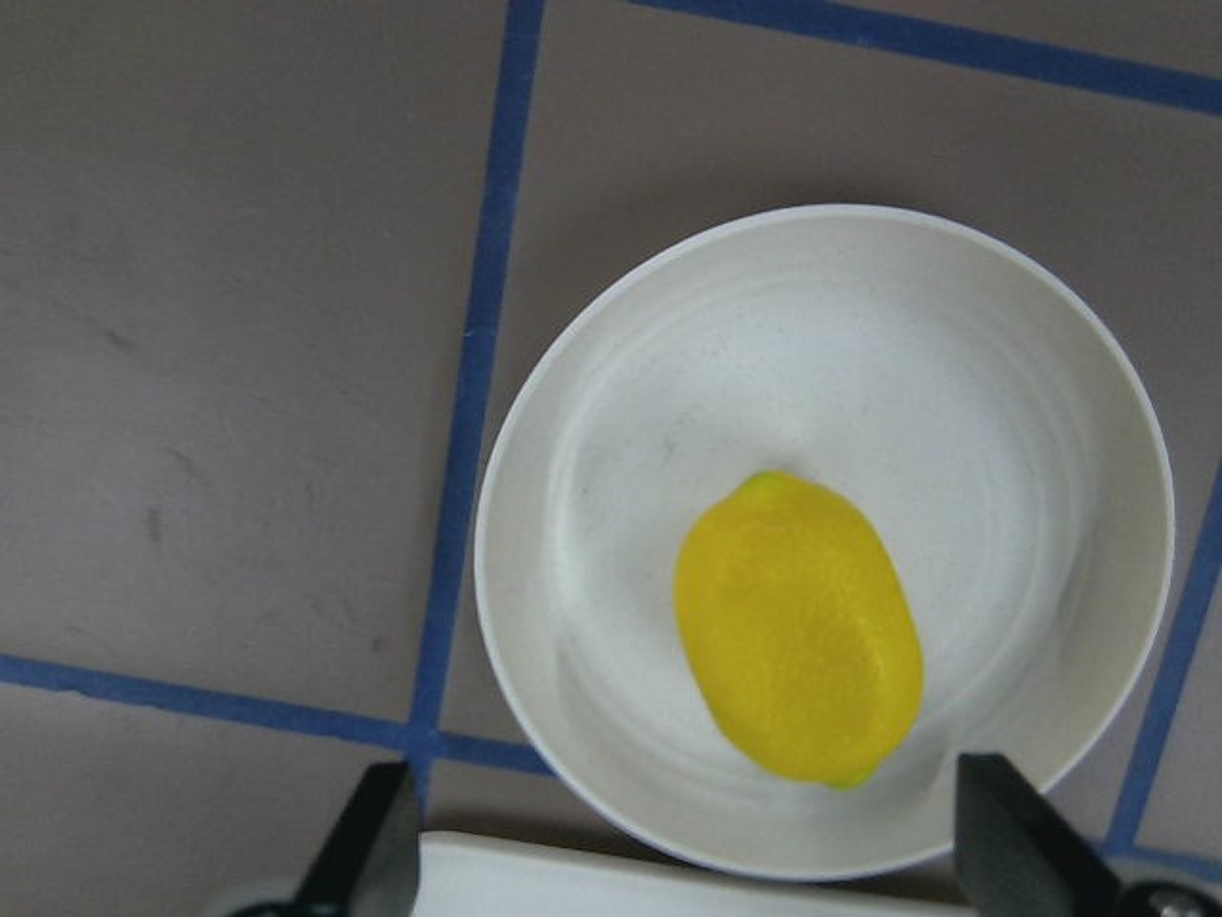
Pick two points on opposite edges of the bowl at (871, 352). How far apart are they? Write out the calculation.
Real size ≈ 19.8 cm
Edges: (521, 721), (1124, 357)
Size in pixels = √((1124 − 521)² + (721 − 357)²) = 704 px
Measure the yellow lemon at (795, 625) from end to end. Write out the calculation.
Real size ≈ 8.1 cm
Edges: (733, 492), (867, 777)
Size in pixels = √((867 − 733)² + (777 − 492)²) = 315 px
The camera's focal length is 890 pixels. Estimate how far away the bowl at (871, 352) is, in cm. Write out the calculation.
Depth = focal length × real size / size in pixels = 890 × 19.8 / 704 = 25.0 cm
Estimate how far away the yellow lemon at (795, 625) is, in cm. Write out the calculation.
Depth = focal length × real size / size in pixels = 890 × 8.1 / 315 = 22.9 cm
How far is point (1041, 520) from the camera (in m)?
0.271
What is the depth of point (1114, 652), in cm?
26.5
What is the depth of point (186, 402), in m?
0.272
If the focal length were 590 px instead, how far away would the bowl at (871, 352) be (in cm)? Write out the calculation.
Depth = focal length × real size / size in pixels = 590 × 19.8 / 704 = 16.6 cm
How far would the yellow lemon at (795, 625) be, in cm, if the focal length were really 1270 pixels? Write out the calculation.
Depth = focal length × real size / size in pixels = 1270 × 8.1 / 315 = 32.7 cm
